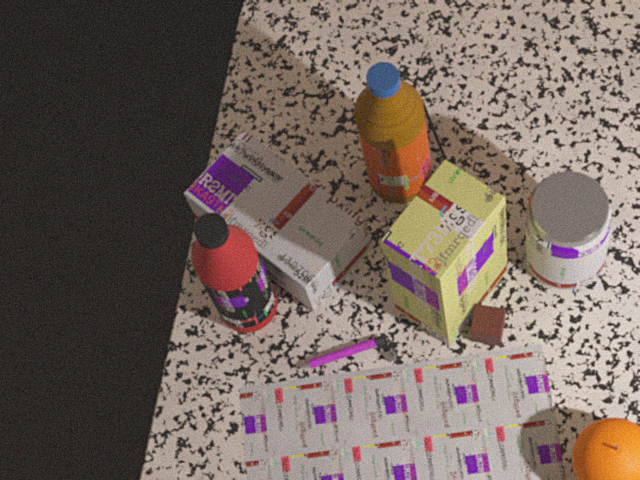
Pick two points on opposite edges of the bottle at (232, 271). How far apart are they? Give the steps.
Actual size ≈ 5.6 cm
Edge pixels: (204, 285), (259, 258)
Apparent size = sqrt((259 - 204)^2 + (285 - 258)^2) = 61 px
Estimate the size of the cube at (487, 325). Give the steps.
Actual size ≈ 3.7 cm
Edge pixels: (484, 343), (491, 306)
Apparent size = sqrt((491 - 484)^2 + (343 - 306)^2) = 38 px
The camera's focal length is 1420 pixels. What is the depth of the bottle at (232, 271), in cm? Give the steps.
Depth = focal length * actual size / apparent size = 1420 * 5.6 / 61 = 130.4 cm
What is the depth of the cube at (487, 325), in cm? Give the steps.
Depth = focal length * actual size / apparent size = 1420 * 3.7 / 38 = 138.3 cm
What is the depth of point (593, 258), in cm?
132.4
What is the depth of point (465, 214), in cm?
124.3
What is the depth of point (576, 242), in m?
1.282
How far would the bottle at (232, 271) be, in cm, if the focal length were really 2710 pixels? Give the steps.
Depth = focal length * actual size / apparent size = 2710 * 5.6 / 61 = 248.8 cm
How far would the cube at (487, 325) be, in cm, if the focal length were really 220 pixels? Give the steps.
Depth = focal length * actual size / apparent size = 220 * 3.7 / 38 = 21.4 cm
